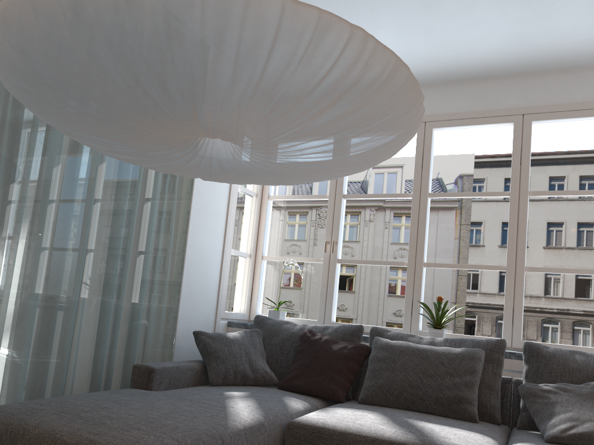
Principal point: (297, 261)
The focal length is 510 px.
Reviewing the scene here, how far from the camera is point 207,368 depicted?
10.3 feet

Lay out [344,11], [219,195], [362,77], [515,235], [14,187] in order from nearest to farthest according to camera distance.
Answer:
[362,77], [14,187], [344,11], [515,235], [219,195]

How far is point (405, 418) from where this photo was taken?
8.53 feet

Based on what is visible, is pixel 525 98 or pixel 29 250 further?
pixel 525 98

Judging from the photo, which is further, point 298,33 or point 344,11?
point 344,11

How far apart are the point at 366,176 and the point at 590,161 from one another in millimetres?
24101

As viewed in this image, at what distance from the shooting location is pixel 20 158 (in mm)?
2430

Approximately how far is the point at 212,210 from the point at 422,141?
1684mm

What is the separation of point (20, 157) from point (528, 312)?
188ft

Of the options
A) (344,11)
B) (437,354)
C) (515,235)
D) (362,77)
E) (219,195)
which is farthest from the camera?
(219,195)

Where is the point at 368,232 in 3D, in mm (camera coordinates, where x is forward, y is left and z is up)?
(62928, -8717, 3487)

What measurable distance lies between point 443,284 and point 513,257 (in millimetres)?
56316

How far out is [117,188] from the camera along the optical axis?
2.98 metres

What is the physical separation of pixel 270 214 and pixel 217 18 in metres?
41.2

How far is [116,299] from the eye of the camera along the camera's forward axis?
9.88ft

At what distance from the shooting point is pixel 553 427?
2398 mm

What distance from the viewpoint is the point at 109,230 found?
2942 mm

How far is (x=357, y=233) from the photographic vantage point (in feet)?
208

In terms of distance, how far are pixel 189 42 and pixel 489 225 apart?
2350 inches

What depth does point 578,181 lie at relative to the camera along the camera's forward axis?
51917 mm

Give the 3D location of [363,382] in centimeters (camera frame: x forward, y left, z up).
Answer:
(315, -41, -74)

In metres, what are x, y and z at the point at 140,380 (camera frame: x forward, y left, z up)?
(2.81, 0.86, -0.66)

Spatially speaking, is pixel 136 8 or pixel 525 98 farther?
pixel 525 98
